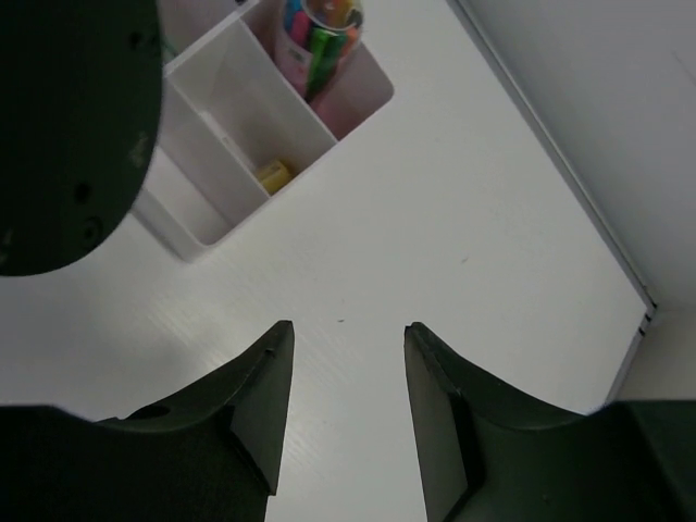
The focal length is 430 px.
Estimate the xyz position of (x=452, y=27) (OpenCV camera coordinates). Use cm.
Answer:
(11.5, -28.2, 50.2)

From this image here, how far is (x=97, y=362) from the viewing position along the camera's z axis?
0.285 metres

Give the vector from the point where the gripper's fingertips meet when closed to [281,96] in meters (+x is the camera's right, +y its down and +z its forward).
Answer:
(-0.044, -0.129, 0.120)

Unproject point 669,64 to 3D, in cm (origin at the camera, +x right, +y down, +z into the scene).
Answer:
(35.9, -23.0, 48.4)

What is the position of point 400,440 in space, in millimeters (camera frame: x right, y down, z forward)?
(41, 159, 387)

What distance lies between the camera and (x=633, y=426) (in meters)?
0.034

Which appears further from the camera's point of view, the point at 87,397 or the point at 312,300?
the point at 312,300

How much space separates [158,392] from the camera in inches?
11.83

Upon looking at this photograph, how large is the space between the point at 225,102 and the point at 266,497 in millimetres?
291

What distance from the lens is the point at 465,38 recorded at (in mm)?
509

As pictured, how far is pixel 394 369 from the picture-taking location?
39.5cm

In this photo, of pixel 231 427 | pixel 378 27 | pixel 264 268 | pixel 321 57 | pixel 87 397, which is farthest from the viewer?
pixel 378 27

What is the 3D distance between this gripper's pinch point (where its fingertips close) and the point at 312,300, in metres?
0.221

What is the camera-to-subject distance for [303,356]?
355 millimetres

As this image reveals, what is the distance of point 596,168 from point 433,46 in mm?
311

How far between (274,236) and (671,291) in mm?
650

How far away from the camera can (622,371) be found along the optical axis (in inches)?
22.93

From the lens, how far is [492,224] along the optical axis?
484 mm

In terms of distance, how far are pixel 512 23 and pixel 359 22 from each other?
1.393 ft

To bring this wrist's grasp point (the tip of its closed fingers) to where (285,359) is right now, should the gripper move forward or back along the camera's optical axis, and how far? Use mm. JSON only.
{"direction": "back", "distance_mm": 20}

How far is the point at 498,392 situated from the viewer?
8.3cm

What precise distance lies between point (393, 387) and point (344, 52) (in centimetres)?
28.0

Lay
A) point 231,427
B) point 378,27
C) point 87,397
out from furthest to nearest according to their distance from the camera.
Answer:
1. point 378,27
2. point 87,397
3. point 231,427

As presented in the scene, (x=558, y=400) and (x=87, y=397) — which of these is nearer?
(x=87, y=397)

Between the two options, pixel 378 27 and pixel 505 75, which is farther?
pixel 505 75

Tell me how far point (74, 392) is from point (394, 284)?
0.265 metres

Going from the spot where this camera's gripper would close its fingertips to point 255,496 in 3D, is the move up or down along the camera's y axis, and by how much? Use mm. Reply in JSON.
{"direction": "down", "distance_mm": 26}
